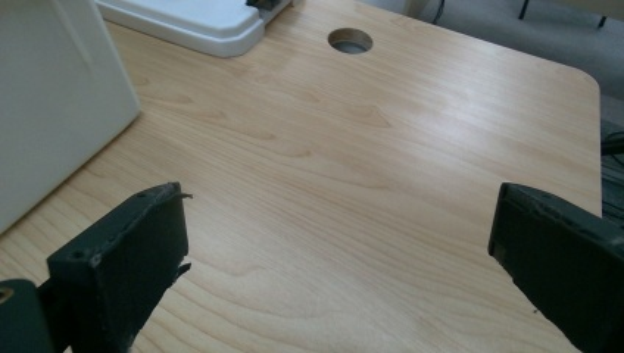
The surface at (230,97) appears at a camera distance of 284 mm.
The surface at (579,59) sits 1454 mm from the camera.
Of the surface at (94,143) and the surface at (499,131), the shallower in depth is the surface at (94,143).
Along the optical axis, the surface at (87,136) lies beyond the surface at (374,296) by 31 mm.
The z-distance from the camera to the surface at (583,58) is 1461 mm.
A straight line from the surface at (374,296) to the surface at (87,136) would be 221 mm long.
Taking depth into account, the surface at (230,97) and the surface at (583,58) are 1833 mm apart.
